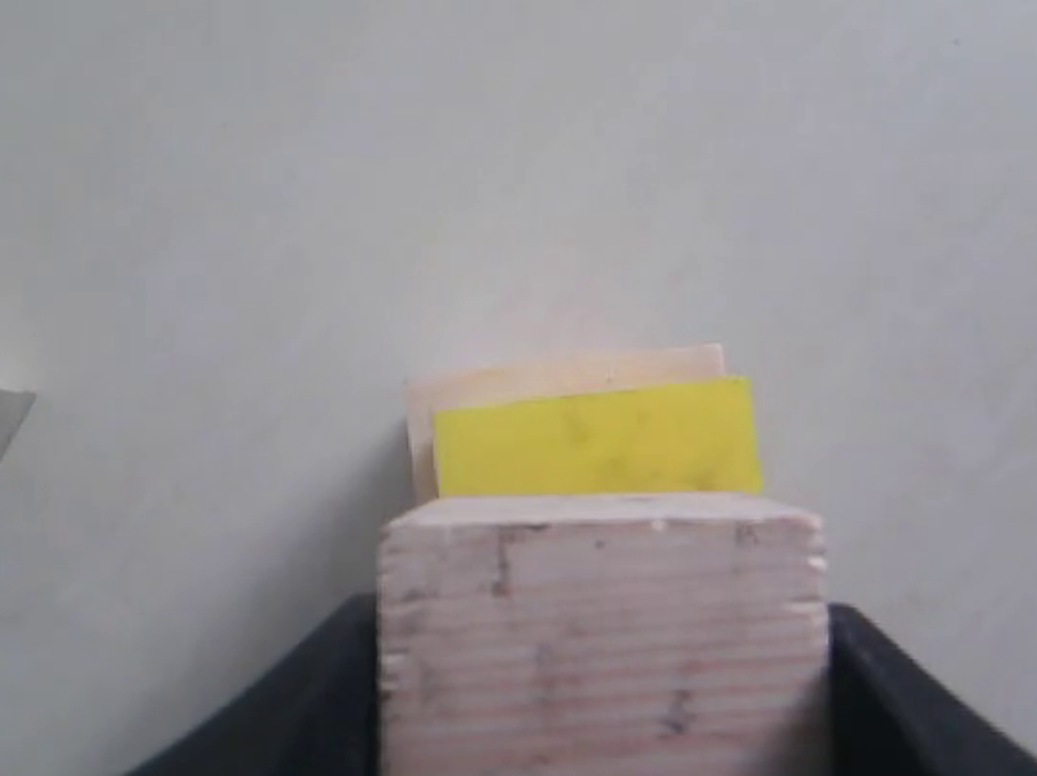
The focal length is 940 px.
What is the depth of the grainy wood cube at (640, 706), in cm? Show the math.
Real size ≈ 4.7 cm
Edge pixels: (382, 706), (825, 706)
Size in pixels = 825 - 382 = 443 px
Depth = focal length · real size / size in pixels = 940 · 4.7 / 443 = 10.0 cm
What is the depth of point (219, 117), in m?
0.303
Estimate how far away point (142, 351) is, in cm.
29.9
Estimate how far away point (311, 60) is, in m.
0.306
